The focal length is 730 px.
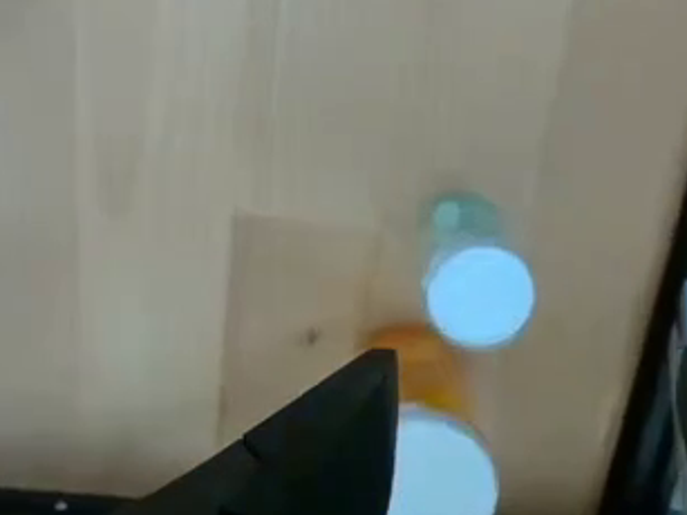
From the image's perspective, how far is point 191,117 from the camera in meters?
0.228

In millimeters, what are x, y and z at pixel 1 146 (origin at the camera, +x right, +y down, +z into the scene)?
(-100, -33, 234)

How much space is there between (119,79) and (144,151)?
2.2 centimetres

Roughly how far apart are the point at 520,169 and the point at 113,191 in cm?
12.7

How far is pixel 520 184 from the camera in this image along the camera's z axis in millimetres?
229

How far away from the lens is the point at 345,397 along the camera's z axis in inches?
3.42

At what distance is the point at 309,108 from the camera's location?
225mm

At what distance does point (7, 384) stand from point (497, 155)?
178 mm

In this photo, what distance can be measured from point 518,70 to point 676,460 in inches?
5.98

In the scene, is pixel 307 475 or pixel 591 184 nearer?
pixel 307 475

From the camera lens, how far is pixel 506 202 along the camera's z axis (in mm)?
232

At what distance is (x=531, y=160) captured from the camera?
227 mm

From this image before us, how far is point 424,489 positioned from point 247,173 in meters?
0.109

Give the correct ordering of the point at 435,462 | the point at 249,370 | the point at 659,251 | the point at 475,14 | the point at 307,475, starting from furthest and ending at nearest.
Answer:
the point at 249,370
the point at 659,251
the point at 475,14
the point at 435,462
the point at 307,475

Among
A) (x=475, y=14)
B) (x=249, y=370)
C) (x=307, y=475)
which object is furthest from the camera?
(x=249, y=370)

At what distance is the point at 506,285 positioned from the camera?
177 mm

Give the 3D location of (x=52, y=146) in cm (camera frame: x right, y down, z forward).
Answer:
(-8.5, -3.3, 23.3)

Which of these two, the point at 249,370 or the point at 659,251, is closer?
the point at 659,251

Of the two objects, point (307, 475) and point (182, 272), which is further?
point (182, 272)

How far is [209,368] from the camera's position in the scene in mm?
256

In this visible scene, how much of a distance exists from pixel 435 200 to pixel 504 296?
0.204 feet

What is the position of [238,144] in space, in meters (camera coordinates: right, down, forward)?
(-0.031, -0.035, 0.230)

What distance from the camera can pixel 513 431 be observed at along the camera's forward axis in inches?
10.22
